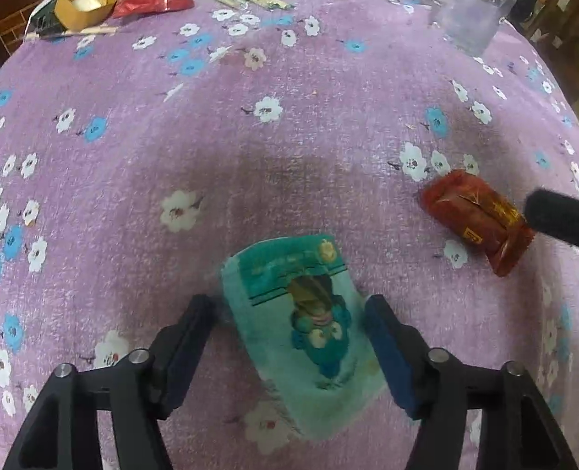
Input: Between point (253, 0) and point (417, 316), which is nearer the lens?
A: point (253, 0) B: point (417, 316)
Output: B
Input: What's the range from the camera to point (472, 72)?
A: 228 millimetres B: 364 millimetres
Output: A
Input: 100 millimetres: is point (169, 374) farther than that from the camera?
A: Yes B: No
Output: B
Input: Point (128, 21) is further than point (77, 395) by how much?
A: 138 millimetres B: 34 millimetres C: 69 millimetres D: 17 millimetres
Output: A
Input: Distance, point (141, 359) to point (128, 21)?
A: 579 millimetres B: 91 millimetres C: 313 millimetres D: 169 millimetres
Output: C
